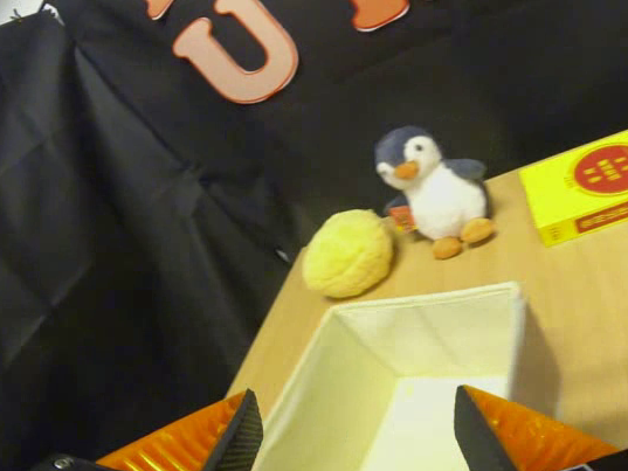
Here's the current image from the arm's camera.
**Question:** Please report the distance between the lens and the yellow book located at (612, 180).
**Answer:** 40.4 cm

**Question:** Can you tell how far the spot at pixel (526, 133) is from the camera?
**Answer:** 65.7 cm

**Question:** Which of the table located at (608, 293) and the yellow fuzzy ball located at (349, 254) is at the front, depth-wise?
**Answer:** The table

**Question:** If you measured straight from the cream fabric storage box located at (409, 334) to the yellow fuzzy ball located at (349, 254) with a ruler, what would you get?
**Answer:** 27.1 cm

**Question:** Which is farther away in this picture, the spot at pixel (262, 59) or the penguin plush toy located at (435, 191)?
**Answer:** The spot at pixel (262, 59)

